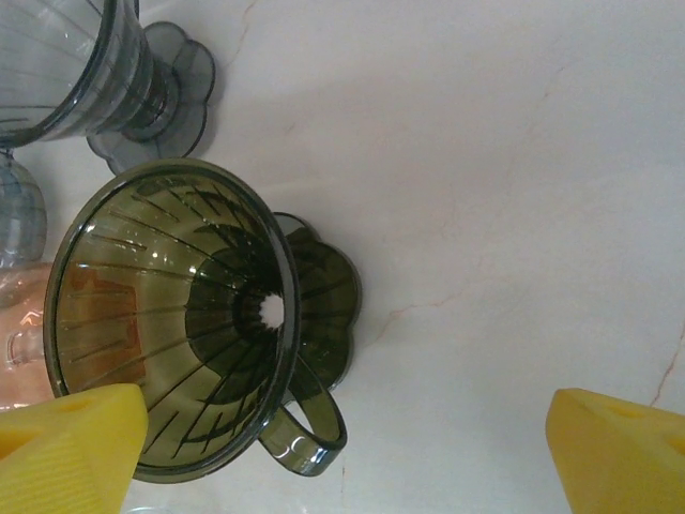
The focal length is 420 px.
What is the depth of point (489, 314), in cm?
18.0
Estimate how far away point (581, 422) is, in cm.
8.1
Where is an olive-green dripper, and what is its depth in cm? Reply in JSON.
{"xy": [170, 322], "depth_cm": 18.3}
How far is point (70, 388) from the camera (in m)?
0.152
